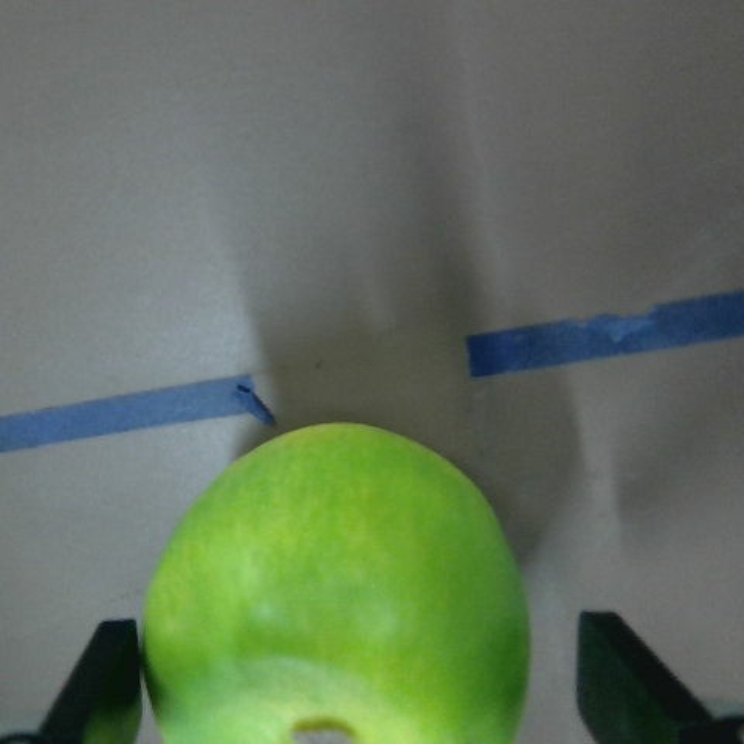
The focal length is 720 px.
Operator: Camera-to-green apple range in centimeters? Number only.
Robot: 12
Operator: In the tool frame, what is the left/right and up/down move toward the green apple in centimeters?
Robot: left 1; up 3
